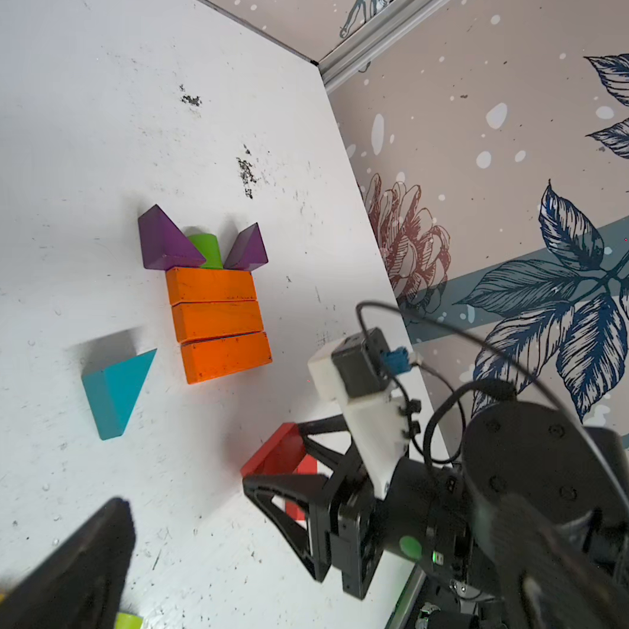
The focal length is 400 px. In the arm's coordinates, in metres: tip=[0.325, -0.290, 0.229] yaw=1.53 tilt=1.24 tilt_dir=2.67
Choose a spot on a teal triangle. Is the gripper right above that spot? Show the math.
Teal triangle: pixel (114, 389)
Spot straight below the gripper: (3, 537)
Offset right in the picture: about 0.024 m
Offset up in the picture: about 0.075 m
Picture right, in the arm's axes = (cos(yaw), sin(yaw)) = (cos(1.53), sin(1.53)) = (0.041, 0.999)
Picture up, in the arm's axes = (-sin(yaw), cos(yaw)) = (-0.999, 0.041)
Move = offset right * picture right + offset up * picture up = 0.024 * (0.041, 0.999) + 0.075 * (-0.999, 0.041) = (-0.074, 0.027) m
Goal = tip + move = (0.325, -0.290) + (-0.074, 0.027) = (0.251, -0.263) m
Length of the move = sqrt((-0.074)^2 + 0.027^2) = 0.079 m
Lined up (within 0.02 m)? 0.079 >= 0.02, so no
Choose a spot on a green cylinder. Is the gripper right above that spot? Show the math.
Green cylinder: pixel (205, 248)
Spot straight below the gripper: (3, 537)
Offset right in the picture: about 0.077 m
Offset up in the picture: about 0.214 m
Picture right, in the arm's axes = (cos(yaw), sin(yaw)) = (cos(1.53), sin(1.53)) = (0.041, 0.999)
Picture up, in the arm's axes = (-sin(yaw), cos(yaw)) = (-0.999, 0.041)
Move = offset right * picture right + offset up * picture up = 0.077 * (0.041, 0.999) + 0.214 * (-0.999, 0.041) = (-0.211, 0.086) m
Goal = tip + move = (0.325, -0.290) + (-0.211, 0.086) = (0.114, -0.204) m
Length of the move = sqrt((-0.211)^2 + 0.086^2) = 0.228 m
Lined up (within 0.02 m)? 0.228 >= 0.02, so no
